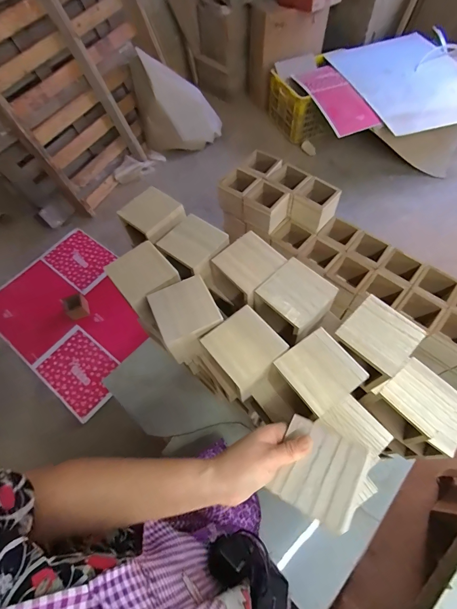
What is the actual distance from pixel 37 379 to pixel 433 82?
9.655 feet

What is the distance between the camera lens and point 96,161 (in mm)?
1964

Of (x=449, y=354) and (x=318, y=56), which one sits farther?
(x=318, y=56)

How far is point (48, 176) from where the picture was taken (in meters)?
1.794

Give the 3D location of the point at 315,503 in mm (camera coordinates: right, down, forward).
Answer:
(92, 211, 325)

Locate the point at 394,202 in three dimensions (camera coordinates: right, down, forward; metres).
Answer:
(1.080, -0.662, 2.004)

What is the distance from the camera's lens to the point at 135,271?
0.486 m

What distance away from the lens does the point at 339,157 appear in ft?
6.749

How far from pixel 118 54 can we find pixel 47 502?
2.314 m

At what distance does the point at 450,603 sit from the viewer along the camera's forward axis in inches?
20.55

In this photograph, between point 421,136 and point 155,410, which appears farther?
point 421,136

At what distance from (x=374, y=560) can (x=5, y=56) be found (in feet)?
8.850

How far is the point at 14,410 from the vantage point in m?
1.393

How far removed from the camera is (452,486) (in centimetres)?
124.2

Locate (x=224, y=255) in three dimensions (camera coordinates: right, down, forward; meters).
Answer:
(-0.007, -0.080, 0.506)

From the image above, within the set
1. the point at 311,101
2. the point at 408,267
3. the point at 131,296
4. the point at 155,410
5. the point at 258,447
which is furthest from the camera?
the point at 311,101

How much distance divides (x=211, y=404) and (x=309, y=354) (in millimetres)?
551

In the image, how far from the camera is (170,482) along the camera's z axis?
0.342 m

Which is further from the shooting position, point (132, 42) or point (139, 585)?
point (132, 42)

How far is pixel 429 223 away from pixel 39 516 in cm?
227.2

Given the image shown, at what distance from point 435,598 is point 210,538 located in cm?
40.7

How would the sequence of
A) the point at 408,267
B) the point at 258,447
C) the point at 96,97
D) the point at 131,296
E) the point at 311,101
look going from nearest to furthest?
the point at 258,447
the point at 131,296
the point at 408,267
the point at 96,97
the point at 311,101

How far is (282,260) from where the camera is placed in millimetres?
489
